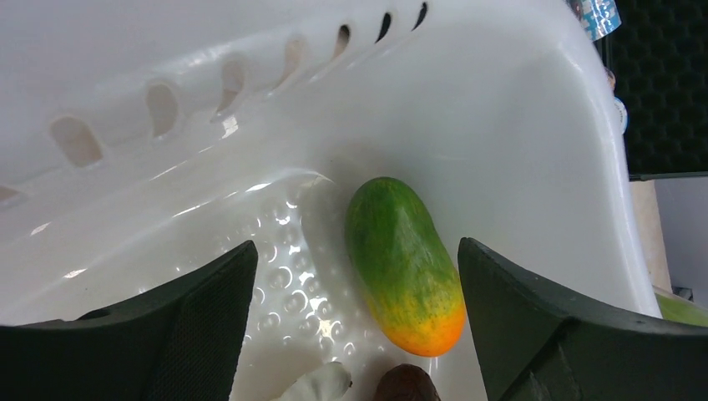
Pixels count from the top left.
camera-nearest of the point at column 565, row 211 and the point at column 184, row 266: point at column 565, row 211
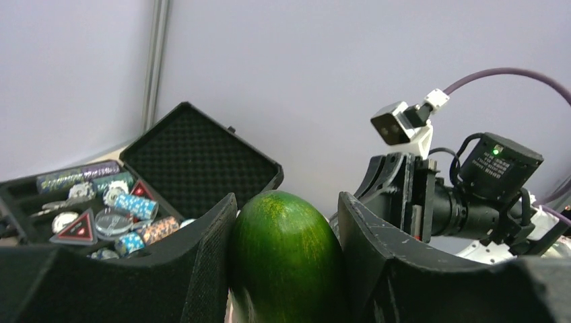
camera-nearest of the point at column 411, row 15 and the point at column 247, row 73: point at column 411, row 15
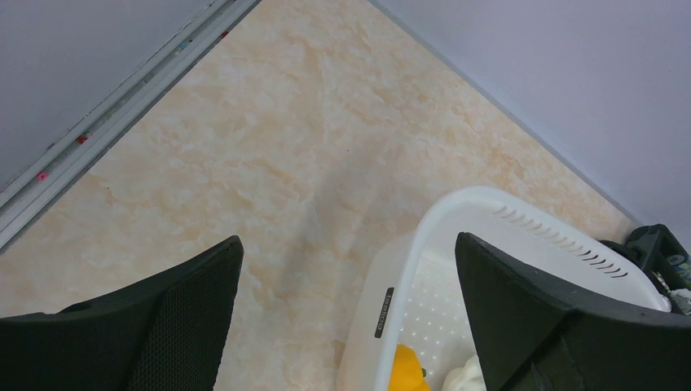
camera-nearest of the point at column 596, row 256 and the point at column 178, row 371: point at column 178, row 371
